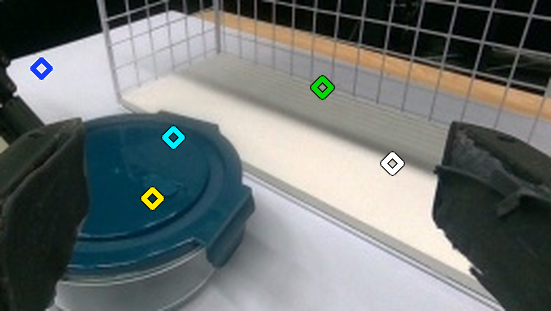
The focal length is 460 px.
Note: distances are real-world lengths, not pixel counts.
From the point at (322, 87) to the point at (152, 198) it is 280 millimetres.
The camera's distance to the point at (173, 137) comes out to 298 millimetres.
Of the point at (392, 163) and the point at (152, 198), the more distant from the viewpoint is the point at (392, 163).
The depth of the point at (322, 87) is 483 millimetres.
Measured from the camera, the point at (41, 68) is 548 millimetres away.
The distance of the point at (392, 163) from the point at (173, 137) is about 176 millimetres.
